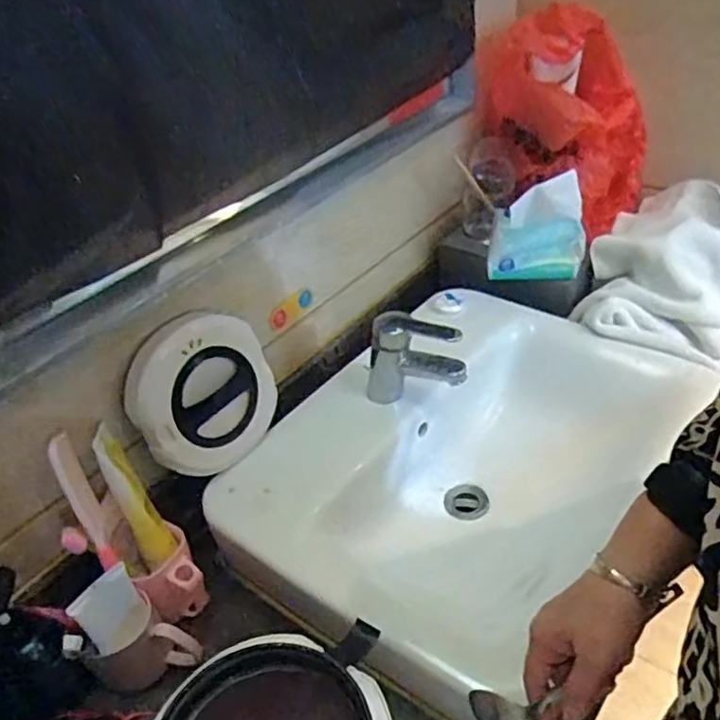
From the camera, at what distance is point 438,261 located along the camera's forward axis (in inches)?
41.00

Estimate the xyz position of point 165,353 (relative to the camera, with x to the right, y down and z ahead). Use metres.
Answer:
(-0.194, -0.003, 0.660)

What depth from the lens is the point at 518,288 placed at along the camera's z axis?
947 millimetres

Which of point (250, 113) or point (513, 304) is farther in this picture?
point (513, 304)

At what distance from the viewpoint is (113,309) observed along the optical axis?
2.004 feet

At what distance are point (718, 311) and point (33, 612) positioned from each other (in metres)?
0.854

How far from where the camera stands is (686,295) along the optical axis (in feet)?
2.786

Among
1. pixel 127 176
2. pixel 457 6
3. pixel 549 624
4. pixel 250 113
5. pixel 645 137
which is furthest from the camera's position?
pixel 645 137

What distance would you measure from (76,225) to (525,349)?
22.70 inches

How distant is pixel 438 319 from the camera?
927 mm

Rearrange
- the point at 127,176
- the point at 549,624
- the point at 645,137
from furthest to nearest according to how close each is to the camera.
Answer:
the point at 645,137
the point at 127,176
the point at 549,624

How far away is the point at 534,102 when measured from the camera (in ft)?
3.185

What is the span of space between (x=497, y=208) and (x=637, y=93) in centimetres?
27.2

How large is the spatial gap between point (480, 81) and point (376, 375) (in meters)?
0.462

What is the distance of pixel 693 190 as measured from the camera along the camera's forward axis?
0.920 metres

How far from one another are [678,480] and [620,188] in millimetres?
728

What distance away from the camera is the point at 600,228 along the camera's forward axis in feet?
3.441

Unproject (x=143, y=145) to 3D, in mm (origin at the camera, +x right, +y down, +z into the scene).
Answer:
(-172, -168, 550)

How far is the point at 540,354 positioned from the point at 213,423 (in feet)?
1.475

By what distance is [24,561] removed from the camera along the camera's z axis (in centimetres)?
64.0

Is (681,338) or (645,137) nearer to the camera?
(681,338)

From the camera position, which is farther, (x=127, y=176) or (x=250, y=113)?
(x=250, y=113)

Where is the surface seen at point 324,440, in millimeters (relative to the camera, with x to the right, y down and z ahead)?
(-42, 100, 779)
